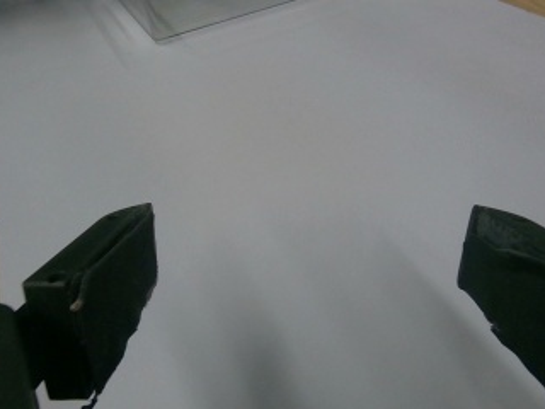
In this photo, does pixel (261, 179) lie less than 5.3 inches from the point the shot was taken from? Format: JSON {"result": false}
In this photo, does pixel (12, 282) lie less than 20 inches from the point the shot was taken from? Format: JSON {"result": true}
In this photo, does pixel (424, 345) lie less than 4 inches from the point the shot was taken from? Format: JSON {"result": false}
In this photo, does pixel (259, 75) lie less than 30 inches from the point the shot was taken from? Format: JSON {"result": true}
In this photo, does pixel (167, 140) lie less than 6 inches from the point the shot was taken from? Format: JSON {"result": false}
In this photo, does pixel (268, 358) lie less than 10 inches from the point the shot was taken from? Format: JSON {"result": true}
